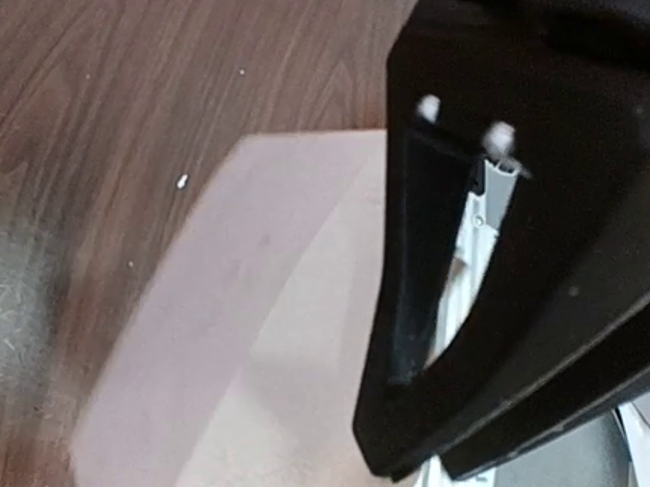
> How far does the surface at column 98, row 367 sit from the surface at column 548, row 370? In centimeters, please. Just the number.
23.2
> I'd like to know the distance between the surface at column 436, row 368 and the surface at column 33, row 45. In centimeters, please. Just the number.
29.9
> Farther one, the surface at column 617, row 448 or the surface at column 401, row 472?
surface at column 617, row 448
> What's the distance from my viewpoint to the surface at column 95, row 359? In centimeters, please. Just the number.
23.7
